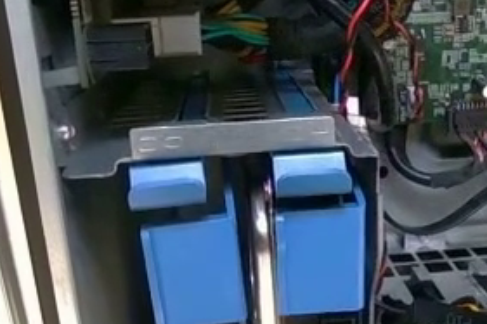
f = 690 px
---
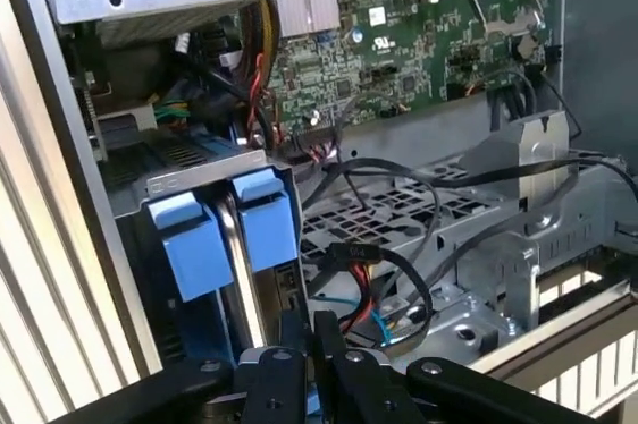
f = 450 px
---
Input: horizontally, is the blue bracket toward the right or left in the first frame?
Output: right
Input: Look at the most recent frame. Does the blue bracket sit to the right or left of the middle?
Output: left
